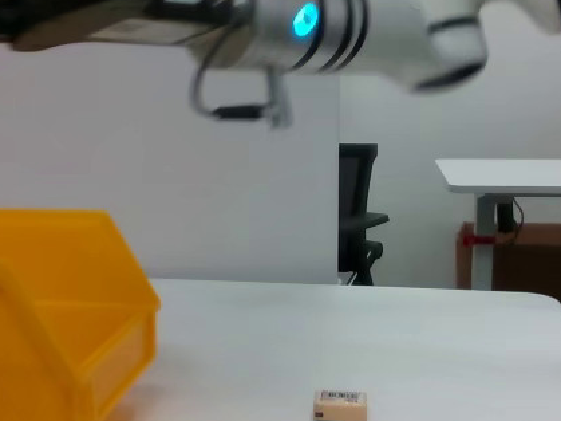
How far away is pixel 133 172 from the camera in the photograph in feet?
2.739

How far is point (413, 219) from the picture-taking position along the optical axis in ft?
9.182

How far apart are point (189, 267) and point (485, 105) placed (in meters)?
2.047

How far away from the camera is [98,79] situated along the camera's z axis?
822mm

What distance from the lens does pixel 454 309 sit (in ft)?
2.342

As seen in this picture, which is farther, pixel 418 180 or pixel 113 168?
pixel 418 180

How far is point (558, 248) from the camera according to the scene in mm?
2350

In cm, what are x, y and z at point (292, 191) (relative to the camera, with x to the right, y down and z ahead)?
(1.2, -2.0, 82.2)

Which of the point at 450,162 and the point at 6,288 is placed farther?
the point at 450,162

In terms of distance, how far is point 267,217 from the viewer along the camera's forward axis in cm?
82.9

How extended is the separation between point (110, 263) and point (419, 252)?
2372mm

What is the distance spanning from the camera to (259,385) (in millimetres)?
545

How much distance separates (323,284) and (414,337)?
167mm

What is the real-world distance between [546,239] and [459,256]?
325mm

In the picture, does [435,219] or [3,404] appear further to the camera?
[435,219]

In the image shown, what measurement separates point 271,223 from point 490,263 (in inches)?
62.86

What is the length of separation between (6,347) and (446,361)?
1.054 feet

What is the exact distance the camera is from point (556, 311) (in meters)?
0.704

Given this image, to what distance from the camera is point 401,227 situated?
9.216 ft

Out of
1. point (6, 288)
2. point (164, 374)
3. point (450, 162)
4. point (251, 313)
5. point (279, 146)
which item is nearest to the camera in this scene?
point (6, 288)

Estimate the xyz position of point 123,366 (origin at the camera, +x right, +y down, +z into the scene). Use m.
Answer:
(-0.089, 0.089, 0.460)

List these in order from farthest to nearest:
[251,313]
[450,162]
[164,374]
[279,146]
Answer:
[450,162]
[279,146]
[251,313]
[164,374]

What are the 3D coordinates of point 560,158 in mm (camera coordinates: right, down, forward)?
(900, -165, 2704)
